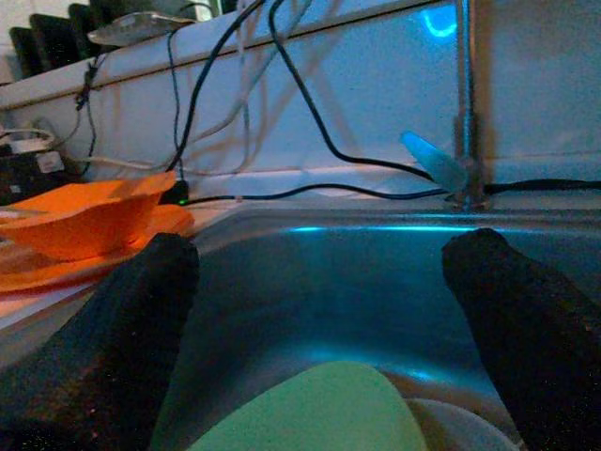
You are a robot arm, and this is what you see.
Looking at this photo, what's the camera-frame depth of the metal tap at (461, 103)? 34.3cm
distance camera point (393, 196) 42.8cm
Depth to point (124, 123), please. 61.6cm
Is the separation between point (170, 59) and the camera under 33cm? nope
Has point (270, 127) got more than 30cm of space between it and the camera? yep
